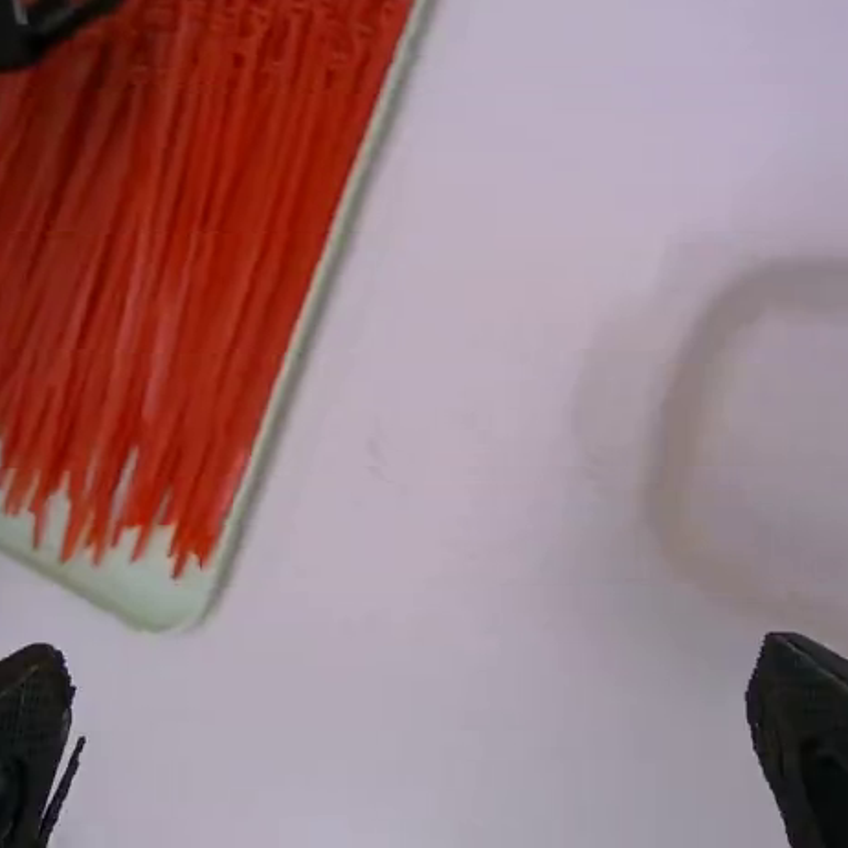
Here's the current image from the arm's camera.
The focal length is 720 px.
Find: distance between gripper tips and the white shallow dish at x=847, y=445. Approx. 9.5 in.
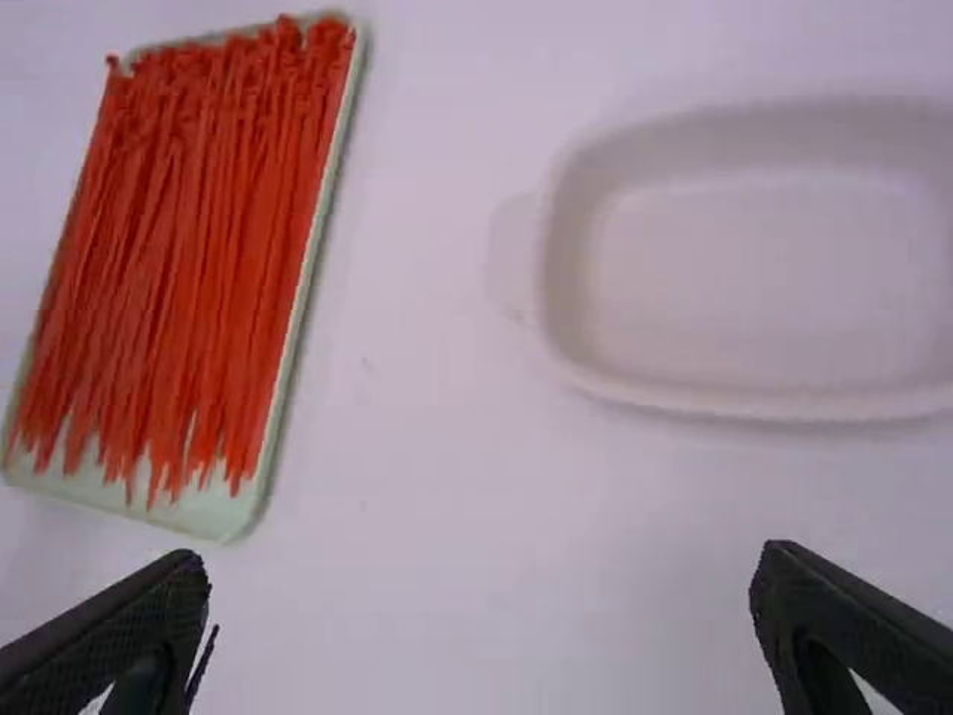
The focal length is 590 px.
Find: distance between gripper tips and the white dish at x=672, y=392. Approx. 6.7 in.
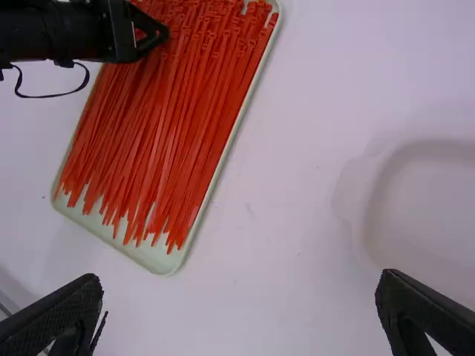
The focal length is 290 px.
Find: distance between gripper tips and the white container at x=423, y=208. Approx. 9.6 in.
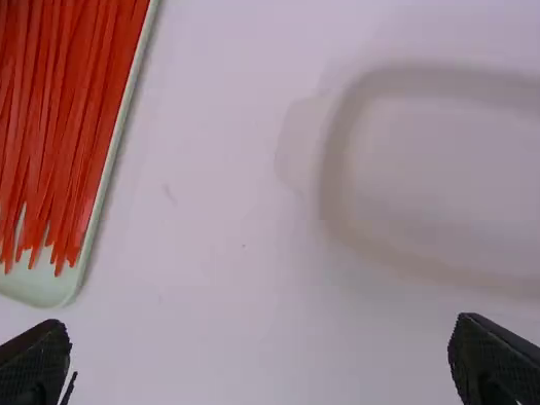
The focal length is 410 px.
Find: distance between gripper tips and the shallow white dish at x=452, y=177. Approx. 8.9 in.
